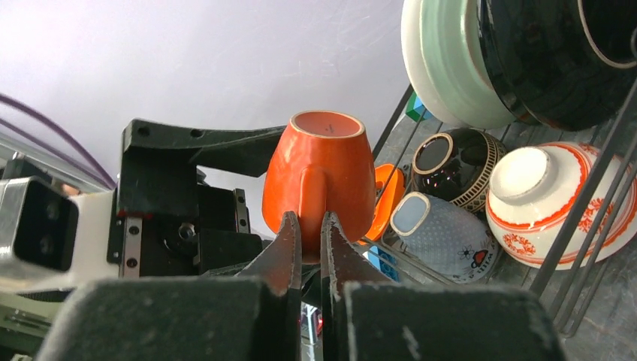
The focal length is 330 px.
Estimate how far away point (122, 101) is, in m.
0.638
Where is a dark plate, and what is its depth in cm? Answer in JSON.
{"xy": [560, 80], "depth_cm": 23.1}
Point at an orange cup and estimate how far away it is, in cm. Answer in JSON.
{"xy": [319, 176], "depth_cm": 14.8}
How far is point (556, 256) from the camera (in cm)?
18.3
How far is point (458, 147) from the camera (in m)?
0.345
